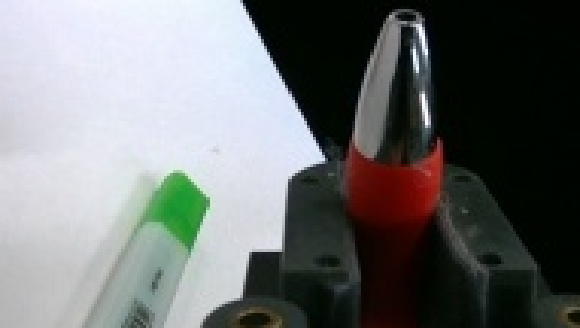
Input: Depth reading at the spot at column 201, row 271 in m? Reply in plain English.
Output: 0.310 meters, roughly.
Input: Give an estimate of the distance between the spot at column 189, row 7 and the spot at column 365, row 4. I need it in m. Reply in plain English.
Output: Roughly 0.735 meters in a straight line.
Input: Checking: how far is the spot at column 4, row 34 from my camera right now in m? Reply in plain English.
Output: That's 0.279 meters.
